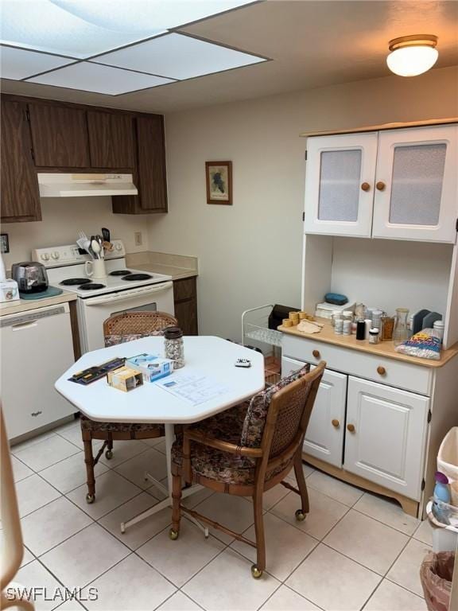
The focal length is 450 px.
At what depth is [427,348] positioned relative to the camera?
7.09ft

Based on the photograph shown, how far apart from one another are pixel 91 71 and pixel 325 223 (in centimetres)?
151

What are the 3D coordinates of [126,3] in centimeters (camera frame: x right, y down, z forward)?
(-34, -100, 148)

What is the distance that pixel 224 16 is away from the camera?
161 cm

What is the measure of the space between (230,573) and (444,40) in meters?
2.48

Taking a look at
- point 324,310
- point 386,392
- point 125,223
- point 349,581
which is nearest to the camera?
point 349,581

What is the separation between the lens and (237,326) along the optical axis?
3715 mm

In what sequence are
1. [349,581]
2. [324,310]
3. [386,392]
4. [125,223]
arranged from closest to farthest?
[349,581], [386,392], [324,310], [125,223]

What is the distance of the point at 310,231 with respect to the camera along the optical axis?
2.58m

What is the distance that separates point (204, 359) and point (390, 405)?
0.97 meters

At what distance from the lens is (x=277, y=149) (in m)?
3.11

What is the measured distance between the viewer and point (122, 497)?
2.47 meters

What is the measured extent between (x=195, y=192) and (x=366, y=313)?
6.19ft

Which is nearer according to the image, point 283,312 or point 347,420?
point 347,420

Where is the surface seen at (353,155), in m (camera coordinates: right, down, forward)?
(0.65, -0.79, 2.35)

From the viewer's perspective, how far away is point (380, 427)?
2324 millimetres

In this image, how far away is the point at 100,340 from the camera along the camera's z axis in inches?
127

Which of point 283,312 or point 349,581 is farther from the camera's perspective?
point 283,312

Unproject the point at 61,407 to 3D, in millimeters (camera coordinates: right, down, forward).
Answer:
(-1181, 721, 3152)

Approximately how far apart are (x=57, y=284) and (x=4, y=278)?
42 centimetres

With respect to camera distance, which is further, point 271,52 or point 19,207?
point 19,207

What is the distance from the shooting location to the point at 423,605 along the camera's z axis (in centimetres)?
181

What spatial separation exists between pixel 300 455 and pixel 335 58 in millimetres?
1947
